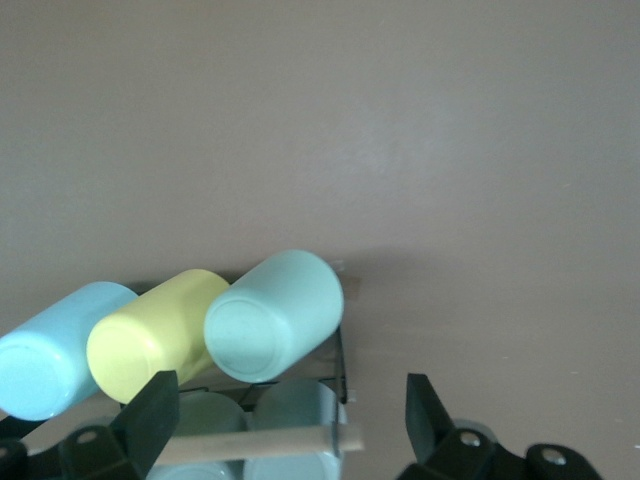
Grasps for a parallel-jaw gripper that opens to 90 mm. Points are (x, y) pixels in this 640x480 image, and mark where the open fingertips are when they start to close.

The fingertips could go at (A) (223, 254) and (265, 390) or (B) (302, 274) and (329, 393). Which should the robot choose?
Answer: A

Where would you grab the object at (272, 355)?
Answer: [[264, 255], [290, 375]]

